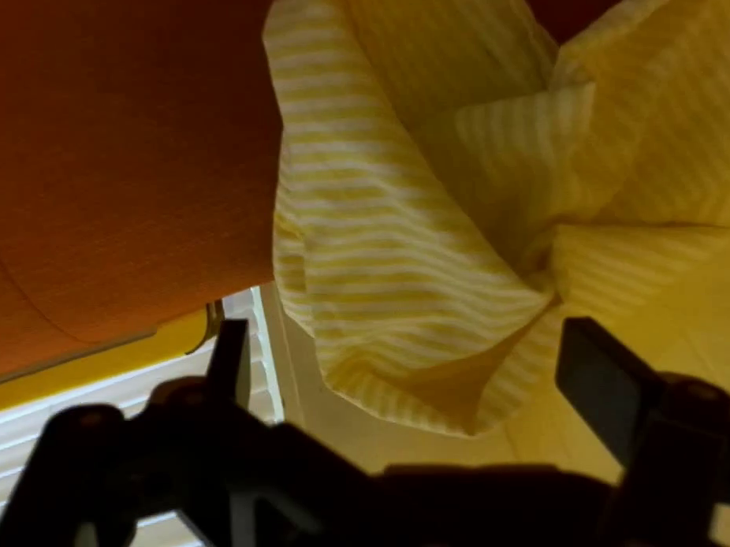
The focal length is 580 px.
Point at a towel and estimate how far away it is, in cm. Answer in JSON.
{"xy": [398, 248], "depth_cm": 23.0}
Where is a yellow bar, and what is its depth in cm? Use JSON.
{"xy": [107, 360], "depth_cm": 39.9}
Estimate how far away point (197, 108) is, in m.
0.30
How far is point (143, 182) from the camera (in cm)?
31.0
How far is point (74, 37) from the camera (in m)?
0.31
